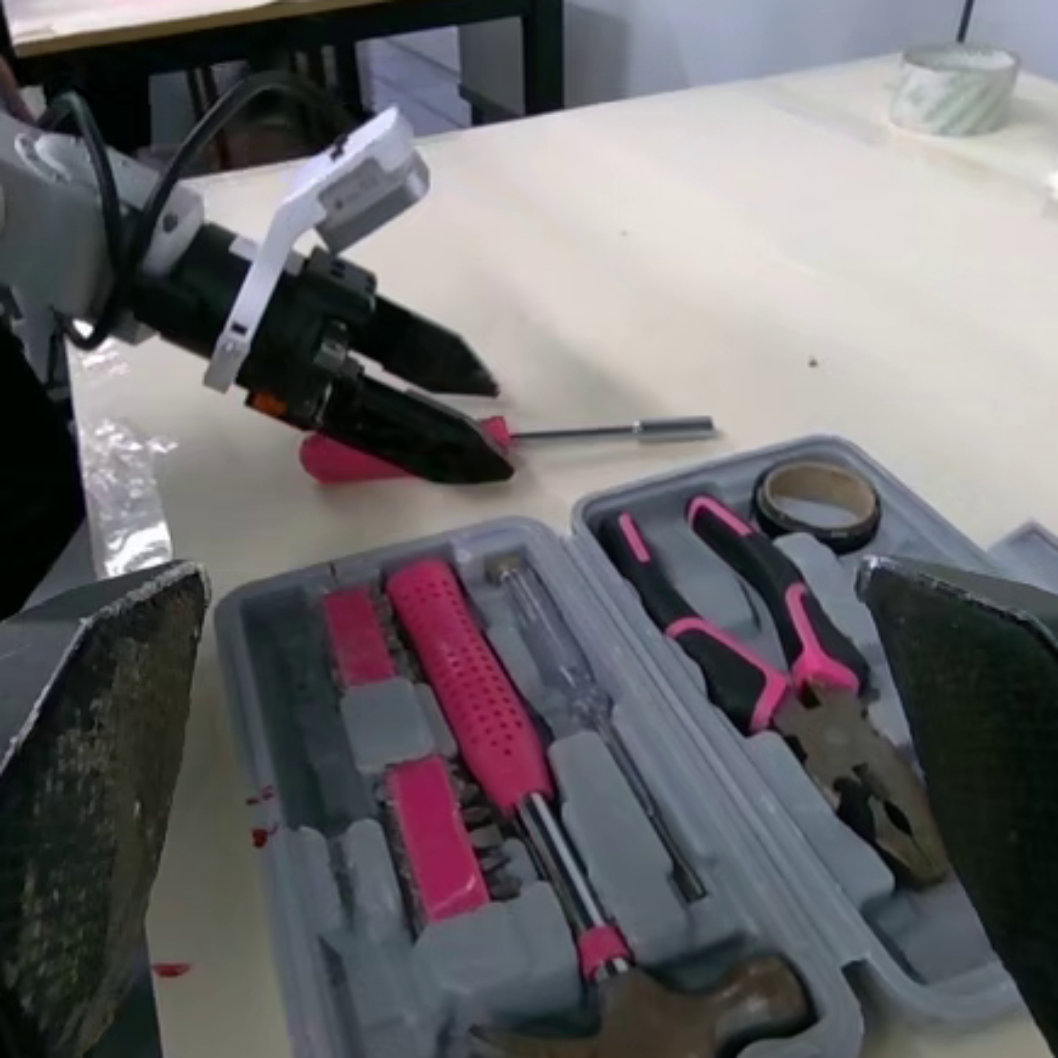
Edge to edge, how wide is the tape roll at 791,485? It measures about 4.3 centimeters.
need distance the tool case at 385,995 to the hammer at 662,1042 About 6.4 centimeters apart.
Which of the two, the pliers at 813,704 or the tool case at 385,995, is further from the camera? The more distant is the pliers.
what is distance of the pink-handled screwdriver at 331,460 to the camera The depth is 38.8 centimeters.
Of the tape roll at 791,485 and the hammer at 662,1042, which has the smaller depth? The hammer, I think.
